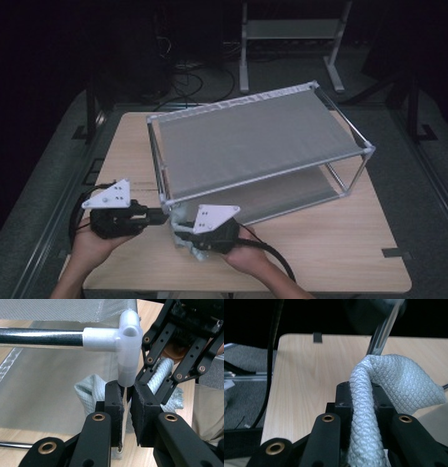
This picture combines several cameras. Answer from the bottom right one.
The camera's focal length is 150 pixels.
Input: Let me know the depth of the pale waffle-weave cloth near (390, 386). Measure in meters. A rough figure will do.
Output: 0.11 m
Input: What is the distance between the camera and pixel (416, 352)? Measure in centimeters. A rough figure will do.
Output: 37 cm
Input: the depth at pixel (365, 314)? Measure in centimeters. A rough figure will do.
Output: 8 cm
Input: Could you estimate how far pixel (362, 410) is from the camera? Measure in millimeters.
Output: 76 mm
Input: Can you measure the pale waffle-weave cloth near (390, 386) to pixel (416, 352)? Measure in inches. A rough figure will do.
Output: 13 in
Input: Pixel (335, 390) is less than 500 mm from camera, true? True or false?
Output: true
